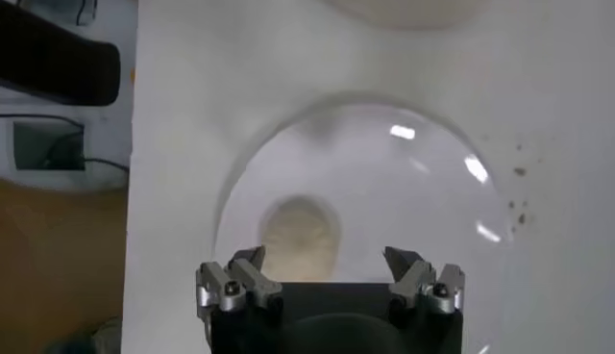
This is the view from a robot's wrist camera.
Query: Distance from camera to the plate located at (442, 240): does it exceed 180 millimeters? Reply YES or NO.
Result: YES
Query: Let me know the depth of the spot at pixel (322, 294). Answer in mm.
Result: 157 millimeters from the camera.
Query: What's the camera's distance to the spot at pixel (308, 263)? Answer in mm.
Result: 299 millimeters.
Query: Can you tell if the spot at pixel (326, 303) is closer to the camera than the spot at pixel (87, 65)? Reply YES or NO.
Result: YES
Query: Need the farther of the spot at pixel (361, 289) and the spot at pixel (226, 115) from the camera.
Result: It's the spot at pixel (226, 115).
Query: How far from the camera would you say the spot at pixel (261, 114) is? Answer in mm.
Result: Looks like 346 millimeters.
Query: What's the as-the-crow-flies distance from the spot at pixel (322, 294) to the plate located at (442, 240)? Answer in mm.
Result: roughly 241 millimeters
